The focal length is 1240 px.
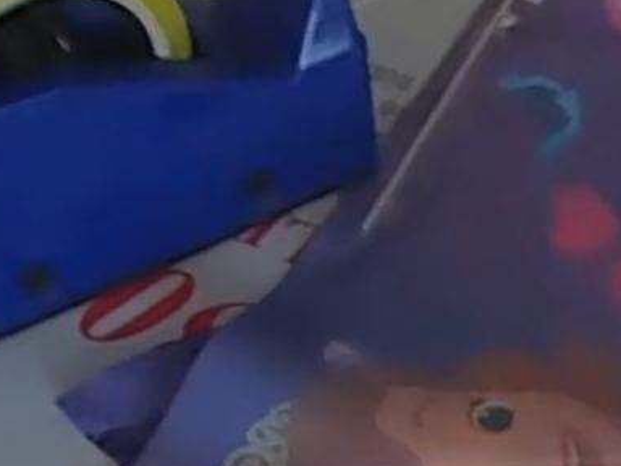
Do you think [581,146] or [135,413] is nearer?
[135,413]

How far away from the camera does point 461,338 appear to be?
1.475 feet

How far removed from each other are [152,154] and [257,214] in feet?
0.192

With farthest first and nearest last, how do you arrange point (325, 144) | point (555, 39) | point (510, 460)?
point (555, 39) > point (325, 144) > point (510, 460)

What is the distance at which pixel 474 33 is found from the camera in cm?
58.8

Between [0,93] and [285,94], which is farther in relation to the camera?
[285,94]

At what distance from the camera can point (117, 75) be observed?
44.3 centimetres

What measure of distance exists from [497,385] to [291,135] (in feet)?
0.416

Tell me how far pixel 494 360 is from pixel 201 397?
0.106 meters

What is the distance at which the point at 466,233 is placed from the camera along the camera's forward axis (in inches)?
19.51

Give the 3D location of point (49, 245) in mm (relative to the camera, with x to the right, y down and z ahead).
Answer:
(-94, 5, 457)

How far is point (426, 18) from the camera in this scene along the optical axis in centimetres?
59.9

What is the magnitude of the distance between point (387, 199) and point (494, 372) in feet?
0.340

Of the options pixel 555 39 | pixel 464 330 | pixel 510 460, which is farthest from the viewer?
pixel 555 39

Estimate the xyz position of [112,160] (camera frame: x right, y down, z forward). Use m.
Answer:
(-0.070, -0.025, 0.452)

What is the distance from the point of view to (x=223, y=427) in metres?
0.426

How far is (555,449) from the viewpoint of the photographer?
412mm

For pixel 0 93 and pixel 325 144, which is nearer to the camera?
pixel 0 93

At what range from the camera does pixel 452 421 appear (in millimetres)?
422

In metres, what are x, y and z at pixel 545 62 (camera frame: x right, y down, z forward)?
(0.108, -0.078, 0.569)

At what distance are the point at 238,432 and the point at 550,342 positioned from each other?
0.392 feet

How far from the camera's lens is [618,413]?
0.420 meters
